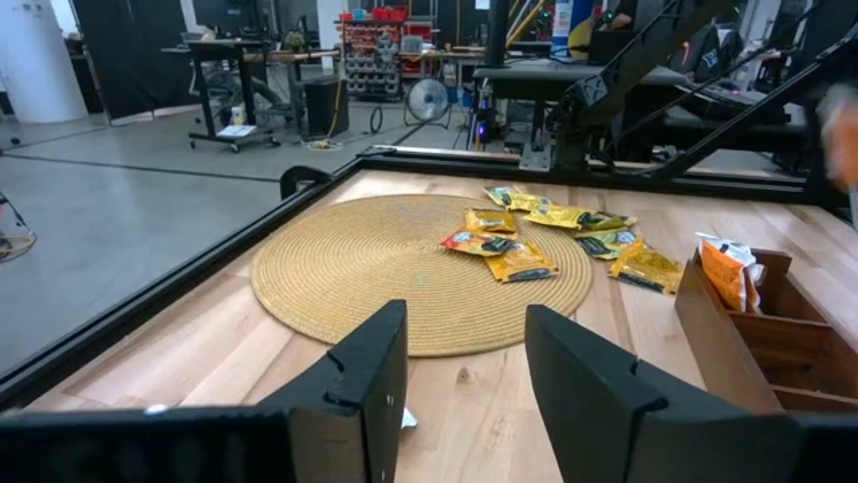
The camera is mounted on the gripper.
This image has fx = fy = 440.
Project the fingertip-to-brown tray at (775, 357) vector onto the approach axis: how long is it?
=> ~17 cm
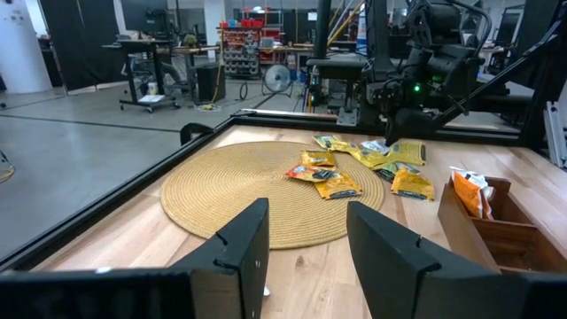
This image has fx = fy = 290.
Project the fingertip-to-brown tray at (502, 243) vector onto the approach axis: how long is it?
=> ~17 cm
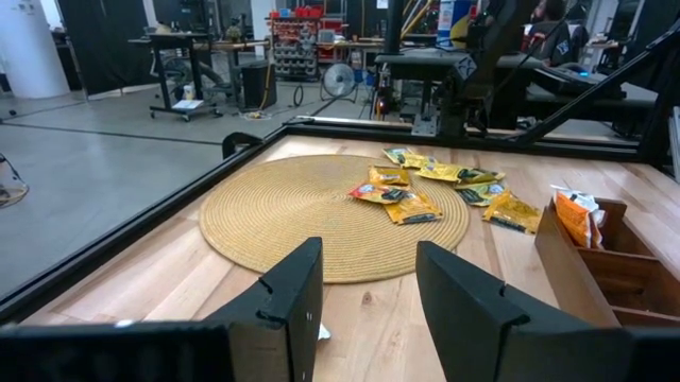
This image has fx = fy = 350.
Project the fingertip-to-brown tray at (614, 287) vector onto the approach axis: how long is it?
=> ~17 cm
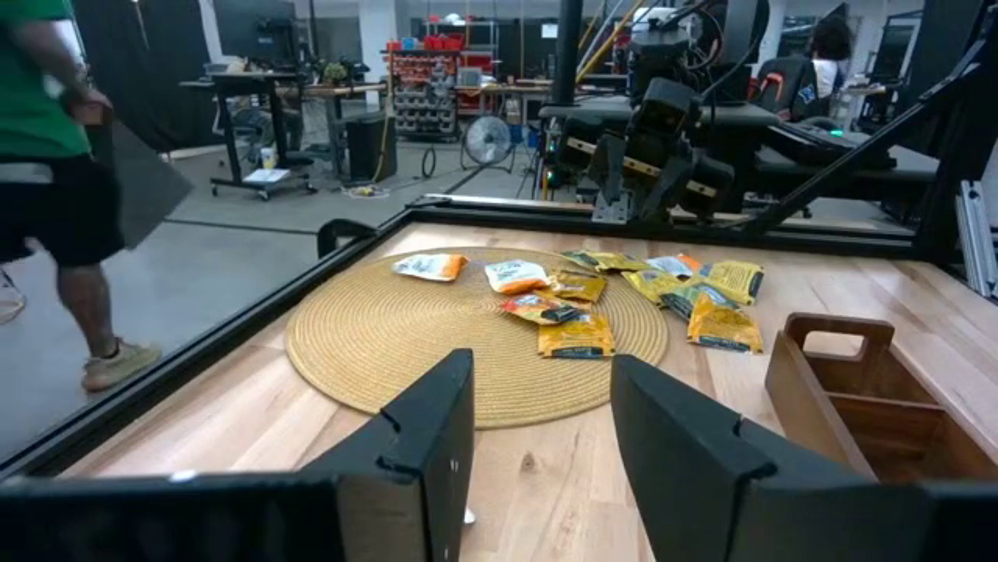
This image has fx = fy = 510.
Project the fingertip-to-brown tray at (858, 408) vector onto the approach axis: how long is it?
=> ~17 cm
